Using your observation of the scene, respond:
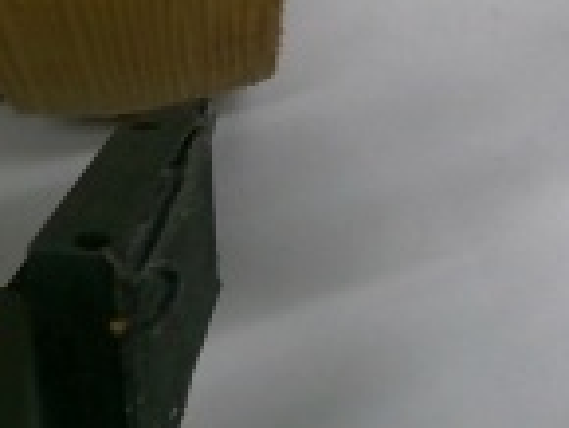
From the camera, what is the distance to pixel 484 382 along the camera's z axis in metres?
0.139

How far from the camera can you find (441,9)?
6.56 inches

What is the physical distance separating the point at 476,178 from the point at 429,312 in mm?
27

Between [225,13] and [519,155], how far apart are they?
0.073 meters

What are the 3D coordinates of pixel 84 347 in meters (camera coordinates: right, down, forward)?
(-0.017, 0.011, 0.075)

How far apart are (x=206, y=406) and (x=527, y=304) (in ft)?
0.183

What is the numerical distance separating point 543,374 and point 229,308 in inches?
2.06

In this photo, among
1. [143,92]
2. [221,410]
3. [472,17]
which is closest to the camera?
[143,92]

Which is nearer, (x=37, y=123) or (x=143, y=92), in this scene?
(x=143, y=92)

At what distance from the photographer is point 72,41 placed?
0.339 feet

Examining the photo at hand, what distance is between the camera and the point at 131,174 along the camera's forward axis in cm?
8.5

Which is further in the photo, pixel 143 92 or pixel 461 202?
pixel 461 202

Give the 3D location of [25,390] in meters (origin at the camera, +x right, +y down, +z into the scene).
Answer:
(-0.018, 0.012, 0.064)

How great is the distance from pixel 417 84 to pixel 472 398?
58mm

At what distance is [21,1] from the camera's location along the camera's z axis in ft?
0.319

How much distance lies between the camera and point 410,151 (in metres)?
0.154

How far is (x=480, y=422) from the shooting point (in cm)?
13.6

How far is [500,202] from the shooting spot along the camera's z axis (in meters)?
0.151

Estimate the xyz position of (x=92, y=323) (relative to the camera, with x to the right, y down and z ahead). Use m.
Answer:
(-0.016, 0.009, 0.074)

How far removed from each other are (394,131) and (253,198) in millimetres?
29

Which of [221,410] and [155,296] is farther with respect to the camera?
[221,410]

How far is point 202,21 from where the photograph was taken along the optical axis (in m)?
0.104

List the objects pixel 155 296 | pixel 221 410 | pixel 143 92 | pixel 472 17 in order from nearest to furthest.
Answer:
pixel 155 296
pixel 143 92
pixel 221 410
pixel 472 17
